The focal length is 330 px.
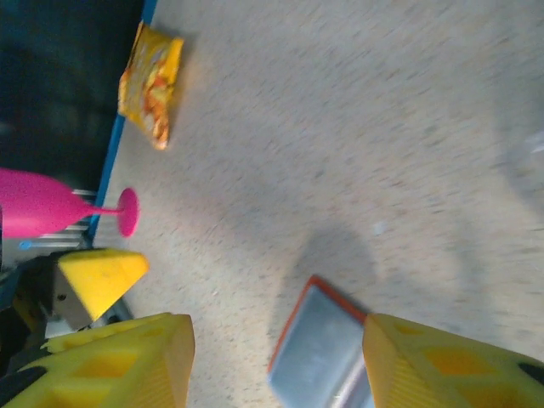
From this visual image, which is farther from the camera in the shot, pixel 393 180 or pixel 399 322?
pixel 393 180

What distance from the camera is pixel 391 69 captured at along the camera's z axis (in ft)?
0.738

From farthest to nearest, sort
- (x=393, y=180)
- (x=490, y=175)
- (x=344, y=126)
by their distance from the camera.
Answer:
(x=344, y=126) > (x=393, y=180) > (x=490, y=175)

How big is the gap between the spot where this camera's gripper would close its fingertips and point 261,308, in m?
0.208

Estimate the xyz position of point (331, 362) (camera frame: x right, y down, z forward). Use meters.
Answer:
(0.040, 0.107, 0.227)

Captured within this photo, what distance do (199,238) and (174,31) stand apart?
281 millimetres

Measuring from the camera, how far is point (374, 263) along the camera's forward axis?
224 millimetres

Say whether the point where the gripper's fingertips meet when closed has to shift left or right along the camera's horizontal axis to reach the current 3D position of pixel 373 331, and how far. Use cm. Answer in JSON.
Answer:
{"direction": "right", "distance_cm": 2.4}

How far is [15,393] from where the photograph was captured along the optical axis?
2.24 inches

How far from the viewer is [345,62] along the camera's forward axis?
25.1 centimetres

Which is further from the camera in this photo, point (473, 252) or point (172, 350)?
point (473, 252)

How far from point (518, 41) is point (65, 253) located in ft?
1.076

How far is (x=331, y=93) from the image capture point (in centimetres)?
25.8

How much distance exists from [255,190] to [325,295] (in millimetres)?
119

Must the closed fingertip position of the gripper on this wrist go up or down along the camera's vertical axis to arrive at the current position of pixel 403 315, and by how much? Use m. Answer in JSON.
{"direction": "down", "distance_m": 0.033}

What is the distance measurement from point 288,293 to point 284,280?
0.012 meters

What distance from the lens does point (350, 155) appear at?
24.2 cm

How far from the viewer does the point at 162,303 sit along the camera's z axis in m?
0.408

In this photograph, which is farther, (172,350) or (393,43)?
(393,43)

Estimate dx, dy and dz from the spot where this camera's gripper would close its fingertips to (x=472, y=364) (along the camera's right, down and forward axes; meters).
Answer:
(0.039, -0.003, -0.026)

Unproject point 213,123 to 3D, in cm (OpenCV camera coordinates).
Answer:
(-6.5, -9.1, 36.1)

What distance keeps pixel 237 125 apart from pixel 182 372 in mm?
279

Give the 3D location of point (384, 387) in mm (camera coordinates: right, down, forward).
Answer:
(26, 42, 77)

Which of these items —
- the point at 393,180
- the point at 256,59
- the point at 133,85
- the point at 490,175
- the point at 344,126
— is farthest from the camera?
the point at 133,85

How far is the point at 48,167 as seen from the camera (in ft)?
1.820

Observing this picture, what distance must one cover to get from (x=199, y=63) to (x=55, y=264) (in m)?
0.269

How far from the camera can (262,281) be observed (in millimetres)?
294
